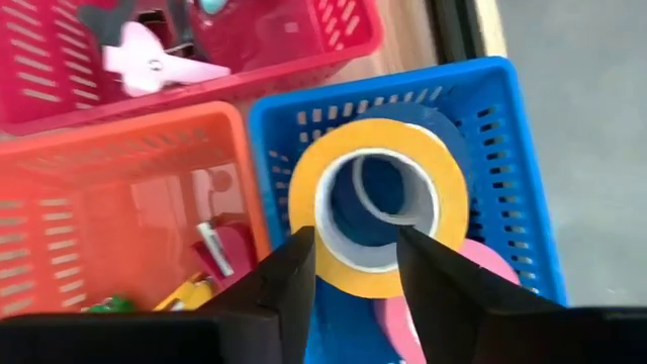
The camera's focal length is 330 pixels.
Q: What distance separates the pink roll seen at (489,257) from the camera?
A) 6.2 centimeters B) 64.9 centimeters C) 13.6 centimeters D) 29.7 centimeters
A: C
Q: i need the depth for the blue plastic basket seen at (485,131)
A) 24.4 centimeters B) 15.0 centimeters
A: B
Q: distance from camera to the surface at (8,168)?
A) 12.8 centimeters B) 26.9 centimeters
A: A
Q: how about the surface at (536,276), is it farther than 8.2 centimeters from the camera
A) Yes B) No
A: A
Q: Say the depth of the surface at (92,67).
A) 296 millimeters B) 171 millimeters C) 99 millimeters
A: B
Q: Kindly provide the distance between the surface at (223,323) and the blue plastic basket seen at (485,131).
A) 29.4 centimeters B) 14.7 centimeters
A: B
